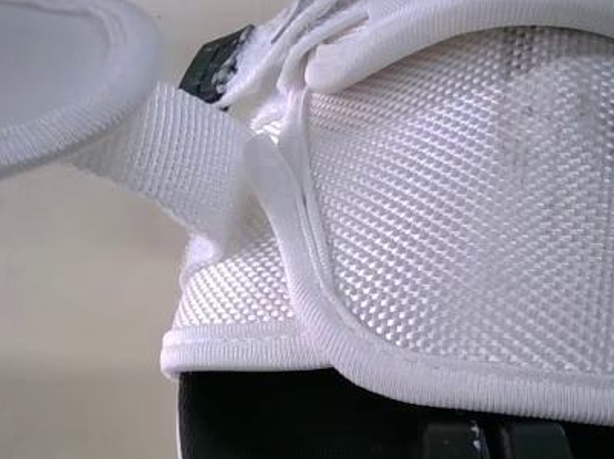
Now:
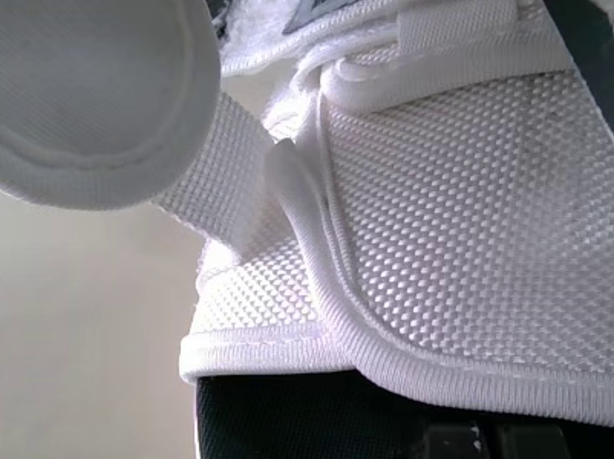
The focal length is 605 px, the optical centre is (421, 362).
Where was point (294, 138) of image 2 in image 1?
[277, 136]
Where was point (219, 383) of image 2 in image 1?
[200, 380]
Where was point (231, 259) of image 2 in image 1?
[213, 255]
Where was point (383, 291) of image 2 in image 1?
[360, 290]
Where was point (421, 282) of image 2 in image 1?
[398, 281]
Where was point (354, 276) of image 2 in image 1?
[331, 275]
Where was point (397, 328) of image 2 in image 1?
[374, 327]
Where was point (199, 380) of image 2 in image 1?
[181, 375]
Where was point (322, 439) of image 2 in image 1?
[301, 438]
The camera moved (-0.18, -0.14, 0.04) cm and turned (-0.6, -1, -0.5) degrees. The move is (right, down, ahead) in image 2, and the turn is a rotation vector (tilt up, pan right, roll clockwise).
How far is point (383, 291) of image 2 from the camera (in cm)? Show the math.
Same point in image 1: (360, 290)
Lens distortion: small
Without the rotation = (360, 290) rotated by (0.6, 1, 0.5) degrees = (371, 283)
Parallax in x = 371 - 383 = -12 px
Pixels from centre = 371 - 421 = -50 px
Depth = (focal length * move right - pixels from centre * move ahead) / parallax = (605 * (-0.18) - (-50) * 0.04) / (-12) = (-108.9 - (-2)) / (-12) = -106.9 / (-12) = 8.9 cm
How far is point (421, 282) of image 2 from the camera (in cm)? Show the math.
Same point in image 1: (398, 281)
Lens distortion: small
Without the rotation = (398, 281) rotated by (0.6, 1, 0.5) degrees = (409, 274)
Parallax in x = 409 - 421 = -12 px
Pixels from centre = 409 - 421 = -12 px
Depth = (focal length * move right - pixels from centre * move ahead) / parallax = (605 * (-0.18) - (-12) * 0.04) / (-12) = (-108.9 - (-0.48)) / (-12) = -108.42 / (-12) = 9.0 cm
